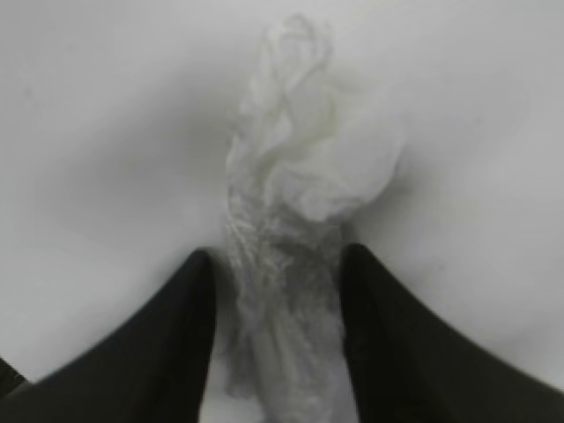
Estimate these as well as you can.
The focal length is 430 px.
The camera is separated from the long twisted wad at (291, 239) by 10.2cm.
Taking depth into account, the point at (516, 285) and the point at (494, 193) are 2.7cm apart.
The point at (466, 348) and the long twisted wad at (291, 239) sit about 4.4cm from each other.
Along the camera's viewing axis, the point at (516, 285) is 11.5cm out.
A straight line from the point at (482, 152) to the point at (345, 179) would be 3.4cm long.
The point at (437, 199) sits 10.8cm from the camera.
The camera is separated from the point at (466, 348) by 7.3cm.
